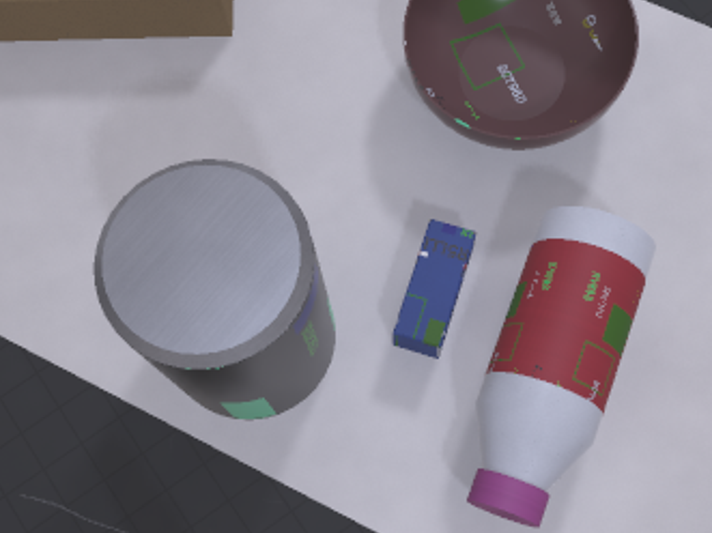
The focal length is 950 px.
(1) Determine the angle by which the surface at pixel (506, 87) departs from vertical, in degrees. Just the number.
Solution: 90
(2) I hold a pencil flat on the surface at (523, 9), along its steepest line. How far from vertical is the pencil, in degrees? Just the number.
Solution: 60
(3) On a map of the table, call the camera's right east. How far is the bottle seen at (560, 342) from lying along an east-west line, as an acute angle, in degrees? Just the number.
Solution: 69
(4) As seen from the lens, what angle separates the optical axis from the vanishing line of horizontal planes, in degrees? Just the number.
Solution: 71
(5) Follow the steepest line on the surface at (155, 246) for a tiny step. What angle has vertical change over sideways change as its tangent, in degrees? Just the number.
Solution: 0
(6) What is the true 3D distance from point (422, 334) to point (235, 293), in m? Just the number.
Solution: 0.108
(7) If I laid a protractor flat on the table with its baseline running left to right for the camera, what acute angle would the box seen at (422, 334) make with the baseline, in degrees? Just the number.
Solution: 72
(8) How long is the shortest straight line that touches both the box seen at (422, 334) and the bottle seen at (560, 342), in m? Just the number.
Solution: 0.021
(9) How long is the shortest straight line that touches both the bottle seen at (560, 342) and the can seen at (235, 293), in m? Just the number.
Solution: 0.064
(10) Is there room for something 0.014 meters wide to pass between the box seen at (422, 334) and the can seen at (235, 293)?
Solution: yes
